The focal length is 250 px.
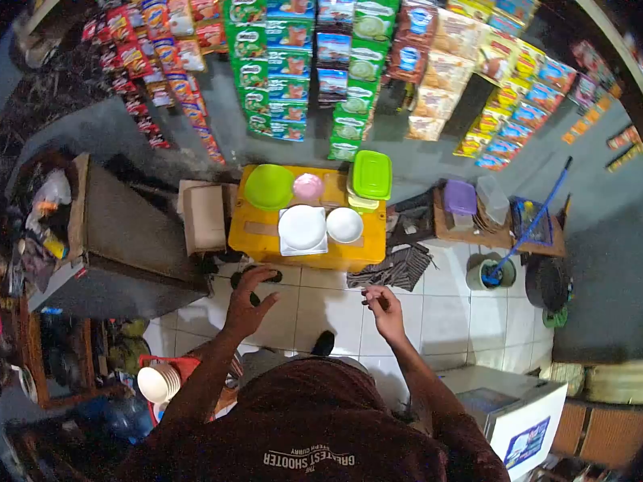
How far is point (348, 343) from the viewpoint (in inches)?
57.01

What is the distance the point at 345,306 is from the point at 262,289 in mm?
516

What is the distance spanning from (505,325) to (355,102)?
1.978 m

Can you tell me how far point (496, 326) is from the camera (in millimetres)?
1484

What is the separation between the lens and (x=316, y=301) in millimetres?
1499

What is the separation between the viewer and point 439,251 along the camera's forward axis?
5.255ft

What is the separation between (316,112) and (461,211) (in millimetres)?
808

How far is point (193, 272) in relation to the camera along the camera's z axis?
4.565 feet

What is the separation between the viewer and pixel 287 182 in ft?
3.766

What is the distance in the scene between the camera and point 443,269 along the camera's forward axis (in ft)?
5.198

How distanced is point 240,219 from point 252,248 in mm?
152

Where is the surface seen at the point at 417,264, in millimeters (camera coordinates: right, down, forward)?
(648, 154, 1579)

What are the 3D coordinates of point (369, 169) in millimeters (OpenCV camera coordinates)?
(188, -282, 939)

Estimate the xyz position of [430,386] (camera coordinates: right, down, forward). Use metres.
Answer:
(0.237, 0.311, 0.429)

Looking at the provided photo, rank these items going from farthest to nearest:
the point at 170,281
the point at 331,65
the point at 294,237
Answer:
the point at 170,281 → the point at 294,237 → the point at 331,65

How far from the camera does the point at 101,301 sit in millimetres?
1074

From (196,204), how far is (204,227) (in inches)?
5.71

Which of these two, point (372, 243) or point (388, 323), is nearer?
point (388, 323)

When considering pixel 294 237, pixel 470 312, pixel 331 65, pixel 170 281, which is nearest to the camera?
pixel 331 65

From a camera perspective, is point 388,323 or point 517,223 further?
point 517,223

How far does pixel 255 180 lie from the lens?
114.3 cm

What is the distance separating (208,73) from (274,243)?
0.773 m
